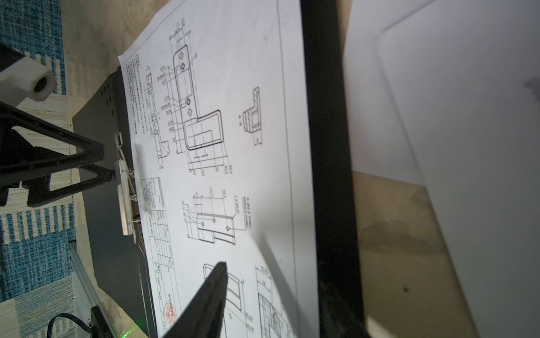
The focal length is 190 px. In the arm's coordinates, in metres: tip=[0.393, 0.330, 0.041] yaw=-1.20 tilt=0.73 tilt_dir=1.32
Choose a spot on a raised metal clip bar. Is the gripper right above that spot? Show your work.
Raised metal clip bar: pixel (124, 199)
Spot straight below the gripper: (283, 258)
Gap right in the image ≈ -0.186 m
Gap up in the image ≈ 0.011 m
Image right, in the arm's axes = (cos(yaw), sin(yaw)) = (cos(-1.20), sin(-1.20)) = (0.362, -0.932)
Image up, in the arm's axes = (-sin(yaw), cos(yaw)) = (0.932, 0.362)
Move = gap right × image right + gap up × image up = -0.186 × (0.362, -0.932) + 0.011 × (0.932, 0.362) = (-0.057, 0.177) m
Goal = tip + move = (0.393, 0.330) + (-0.057, 0.177) = (0.336, 0.507) m
Distance to move = √((-0.057)² + 0.177²) = 0.186 m
Lined up (within 0.02 m)? 0.186 ≥ 0.02, so no
